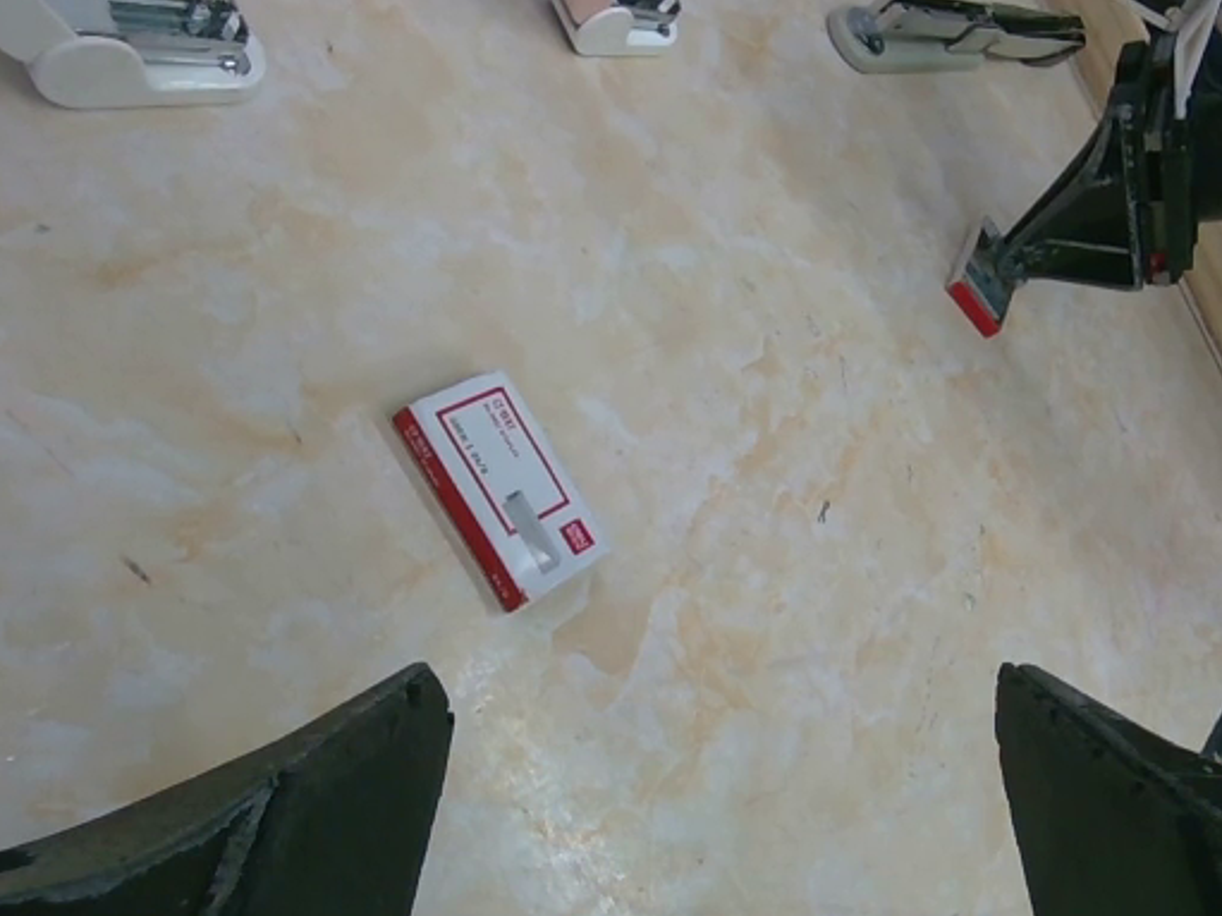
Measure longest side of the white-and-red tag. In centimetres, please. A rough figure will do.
7 centimetres
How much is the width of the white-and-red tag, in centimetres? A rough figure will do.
4 centimetres
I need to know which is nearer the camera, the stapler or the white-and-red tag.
the white-and-red tag
